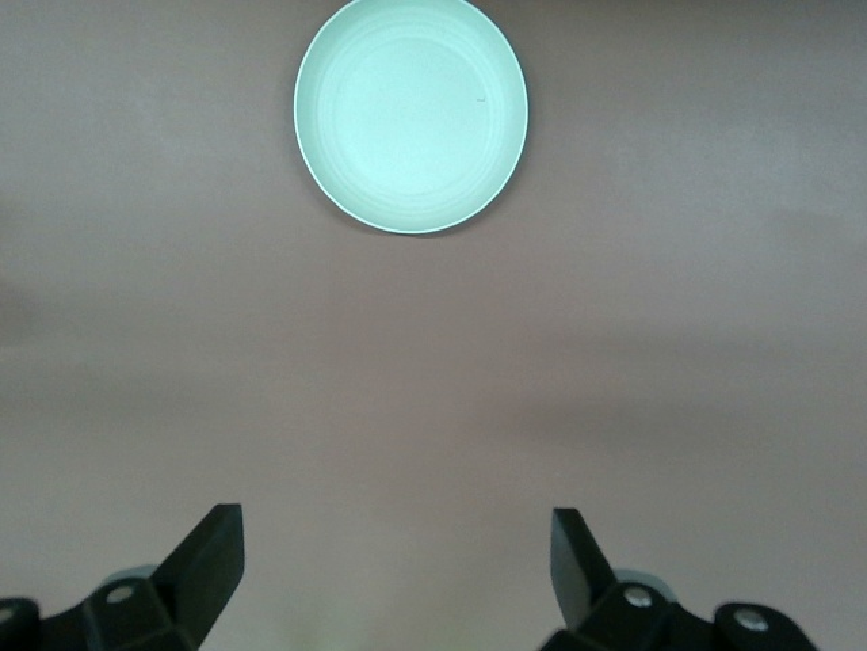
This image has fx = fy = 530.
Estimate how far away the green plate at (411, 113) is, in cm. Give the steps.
Actual span ≈ 22.6 cm
Edge pixels: (294, 117), (527, 117)
Span in pixels = 527 − 294 = 233 px
Distance from the camera = focal length × actual span ÷ span in pixels = 530 × 22.6 ÷ 233 = 51.4 cm
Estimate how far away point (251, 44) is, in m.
0.510
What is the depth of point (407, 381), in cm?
58.4
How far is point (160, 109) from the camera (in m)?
0.522
